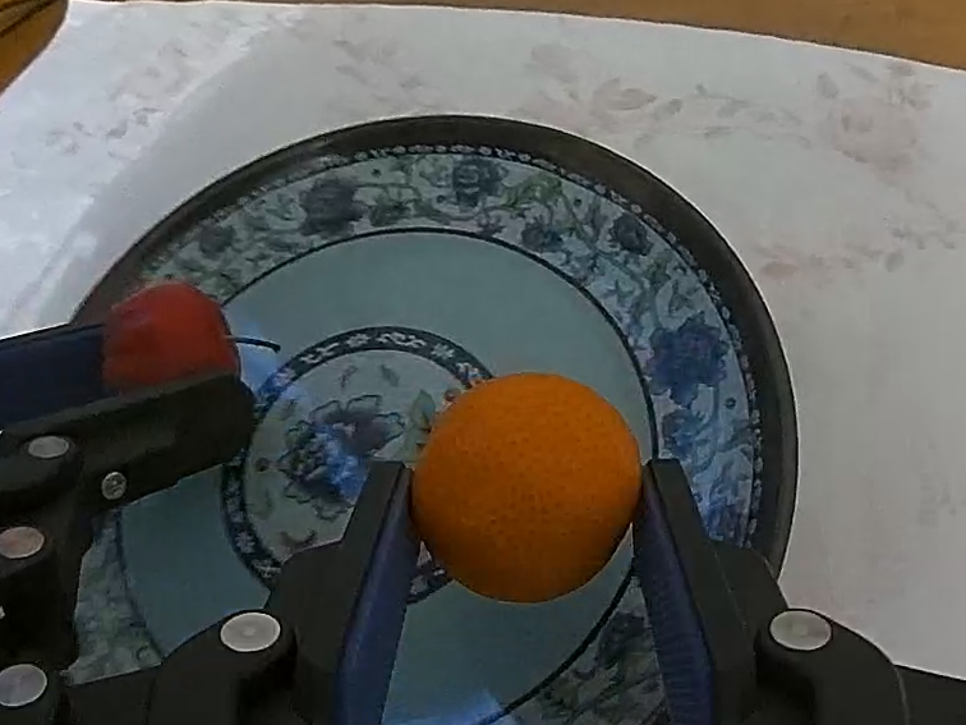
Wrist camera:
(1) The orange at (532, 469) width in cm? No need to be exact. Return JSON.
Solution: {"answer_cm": 3}
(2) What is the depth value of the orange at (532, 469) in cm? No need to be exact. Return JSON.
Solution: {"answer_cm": 10}
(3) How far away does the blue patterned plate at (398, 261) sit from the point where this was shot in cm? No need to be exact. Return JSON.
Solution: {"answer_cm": 19}
